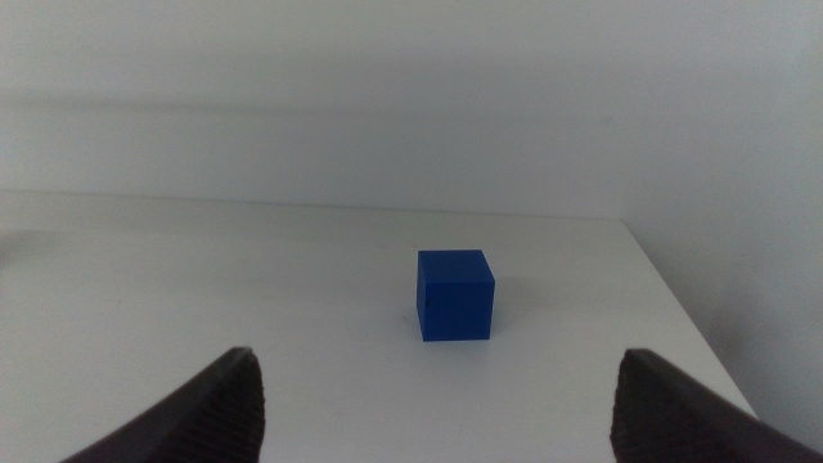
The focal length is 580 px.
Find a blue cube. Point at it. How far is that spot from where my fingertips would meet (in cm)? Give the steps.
Where the fingertips would meet: at (438, 391), depth ≈ 11.9 cm
Blue cube: at (453, 295), depth ≈ 41.5 cm
Ahead = object depth − fingertip depth = 41.5 − 11.9 = 29.6 cm
Right of the fingertips ≈ 2.9 cm
Down from the fingertips ≈ 1.1 cm
Straight-line distance = √(ahead² + right² + down²) = √(29.6² + 2.9² + 1.1²) = 29.8 cm
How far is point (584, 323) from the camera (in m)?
0.46
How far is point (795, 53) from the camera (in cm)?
56.7
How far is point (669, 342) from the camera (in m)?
0.44
